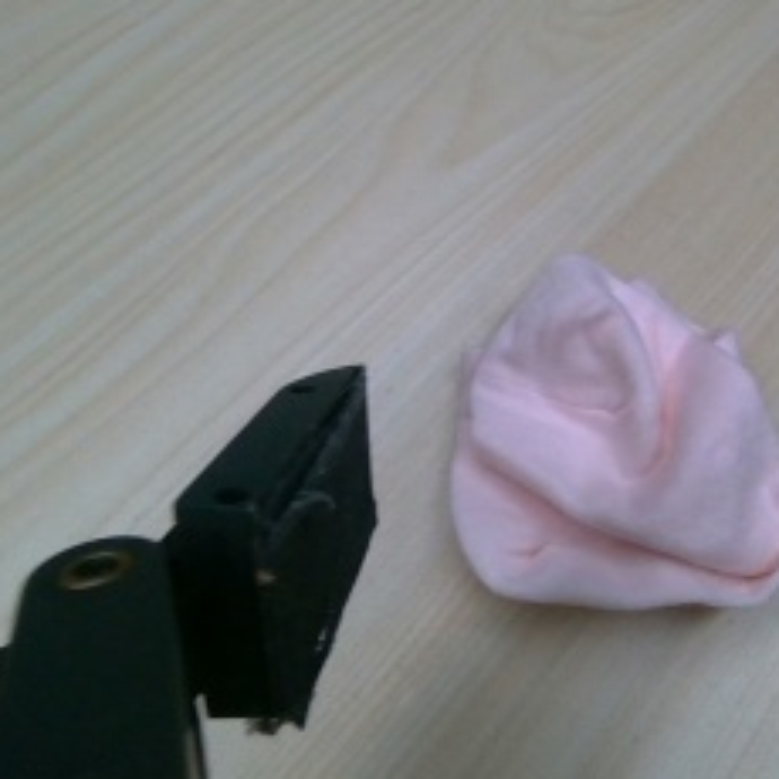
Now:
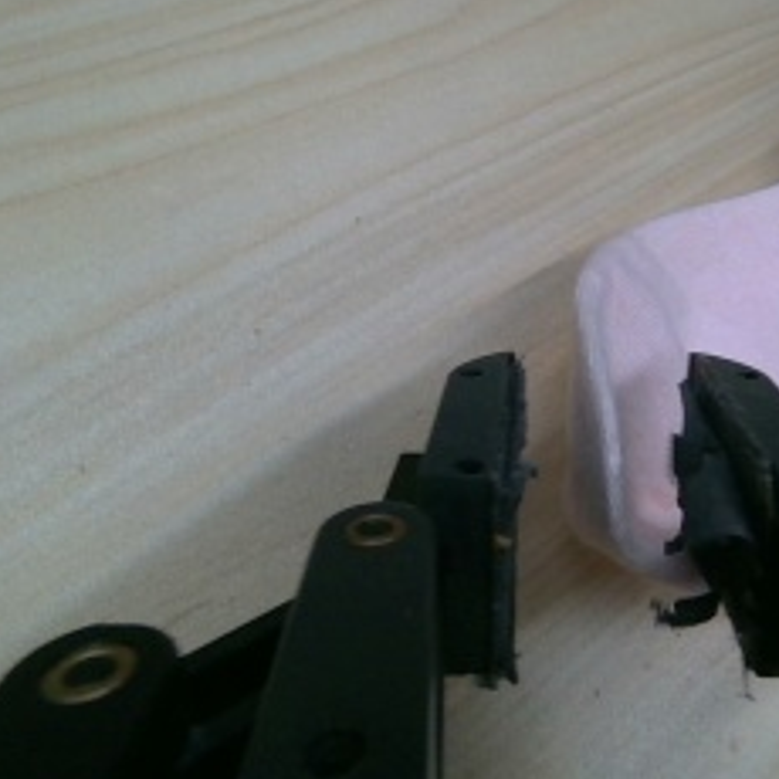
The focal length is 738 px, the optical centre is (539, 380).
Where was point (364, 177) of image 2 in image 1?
[137, 477]
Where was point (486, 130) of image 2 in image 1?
[231, 398]
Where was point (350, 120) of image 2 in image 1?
[122, 432]
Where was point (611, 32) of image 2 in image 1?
[332, 262]
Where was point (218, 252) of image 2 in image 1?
hidden
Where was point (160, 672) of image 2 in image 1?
on the gripper
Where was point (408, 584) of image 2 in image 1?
on the gripper
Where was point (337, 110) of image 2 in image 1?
[111, 428]
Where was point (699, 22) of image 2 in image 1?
[412, 217]
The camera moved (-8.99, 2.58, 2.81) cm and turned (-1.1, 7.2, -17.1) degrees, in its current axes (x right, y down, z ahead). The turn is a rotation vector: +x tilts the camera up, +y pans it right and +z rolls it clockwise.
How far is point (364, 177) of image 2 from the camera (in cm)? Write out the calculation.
In image 1: (137, 477)
Lens distortion: small
Corrected for the turn = (137, 477) rotated by (1.1, -7.2, 17.1) degrees = (-1, 323)
Shift in x = -1 - 364 = -365 px
Pixels from centre = -1 - 539 = -540 px
Depth = (focal length × move right - pixels from centre × move ahead) / shift = (738 × (-8.99) - (-540) × 2.81) / (-365) = (-6634.62 - (-1517.4)) / (-365) = -5117.22 / (-365) = 14.0 cm
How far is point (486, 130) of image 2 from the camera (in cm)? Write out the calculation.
In image 1: (231, 398)
Lens distortion: small
Corrected for the turn = (231, 398) rotated by (1.1, -7.2, 17.1) degrees = (128, 273)
Shift in x = 128 - 486 = -358 px
Pixels from centre = 128 - 539 = -411 px
Depth = (focal length × move right - pixels from centre × move ahead) / shift = (738 × (-8.99) - (-411) × 2.81) / (-358) = (-6634.62 - (-1154.91)) / (-358) = -5479.71 / (-358) = 15.3 cm
